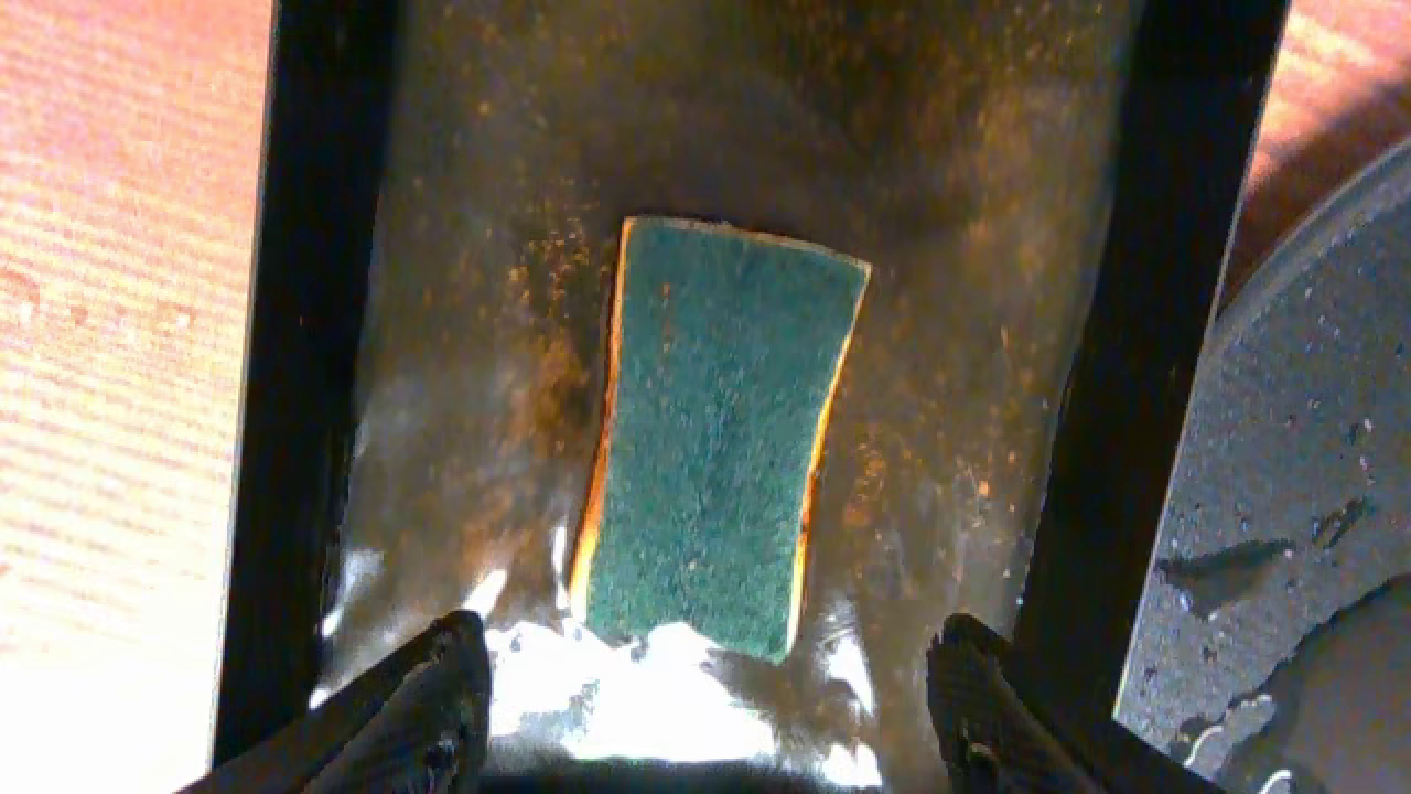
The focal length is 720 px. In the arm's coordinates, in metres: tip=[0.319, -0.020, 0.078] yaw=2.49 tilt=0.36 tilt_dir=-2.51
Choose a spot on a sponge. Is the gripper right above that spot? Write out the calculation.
Sponge: at (719, 431)
Going straight down, the gripper lands at: (678, 529)
Error right in the image: about 0.009 m
Error up in the image: about 0.022 m
Image right, in the arm's axes = (cos(yaw), sin(yaw)) = (cos(2.49), sin(2.49)) = (-0.795, 0.606)
Image up, in the arm's axes = (-sin(yaw), cos(yaw)) = (-0.606, -0.795)
Move = error right * image right + error up * image up = 0.009 * (-0.795, 0.606) + 0.022 * (-0.606, -0.795) = (-0.020, -0.012) m
Target = tip + move = (0.319, -0.020) + (-0.020, -0.012) = (0.299, -0.032) m
Length of the move = sqrt((-0.020)^2 + (-0.012)^2) = 0.023 m
Lined up (within 0.02 m)? 0.023 >= 0.02, so no
